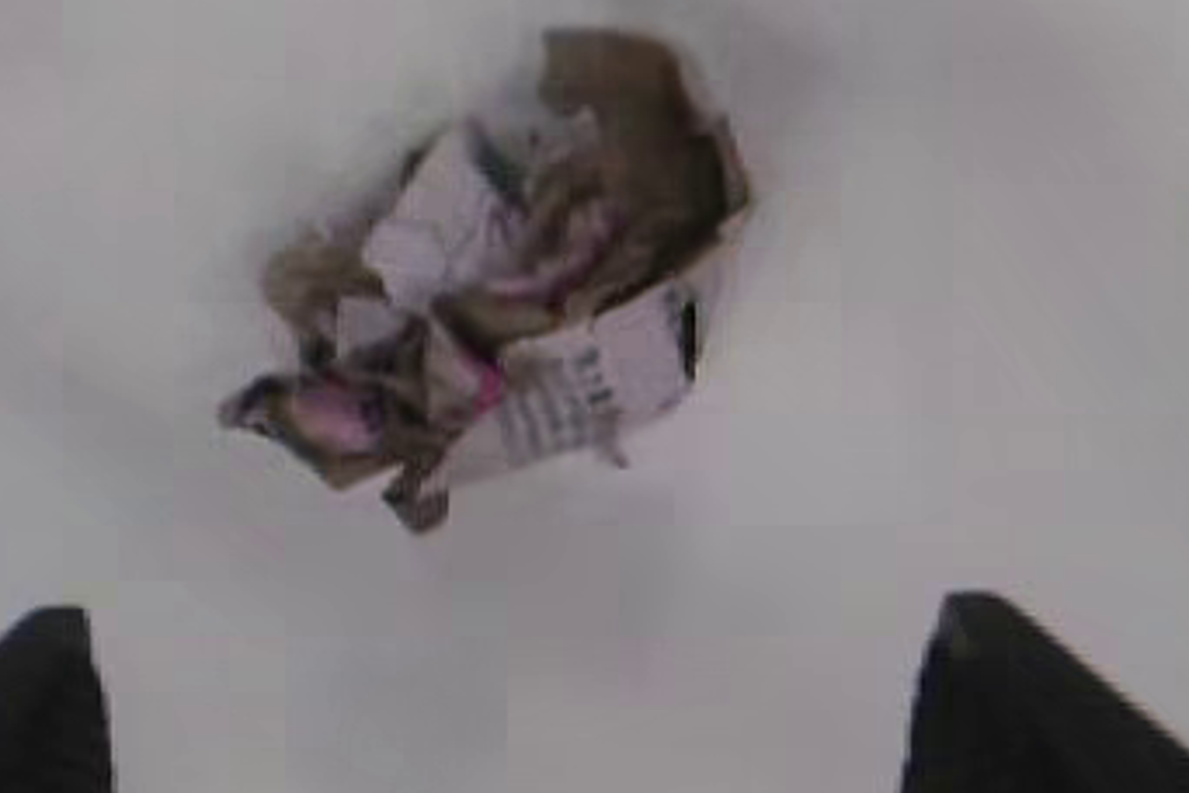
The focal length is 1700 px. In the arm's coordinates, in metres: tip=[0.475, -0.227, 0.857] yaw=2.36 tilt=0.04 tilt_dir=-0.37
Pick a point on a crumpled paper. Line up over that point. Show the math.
Crumpled paper: at (502, 300)
Going straight down, the gripper lands at: (506, 374)
Error right in the image ~ -0.001 m
Error up in the image ~ 0.008 m
Image right, in the arm's axes = (cos(yaw), sin(yaw)) = (cos(2.36), sin(2.36)) = (-0.710, 0.704)
Image up, in the arm's axes = (-sin(yaw), cos(yaw)) = (-0.704, -0.710)
Move = error right * image right + error up * image up = -0.001 * (-0.710, 0.704) + 0.008 * (-0.704, -0.710) = (-0.005, -0.006) m
Target = tip + move = (0.475, -0.227) + (-0.005, -0.006) = (0.470, -0.233) m
Length of the move = sqrt((-0.005)**2 + (-0.006)**2) = 0.008 m
Already lined up (within 0.02 m)? 0.008 < 0.02, so yes
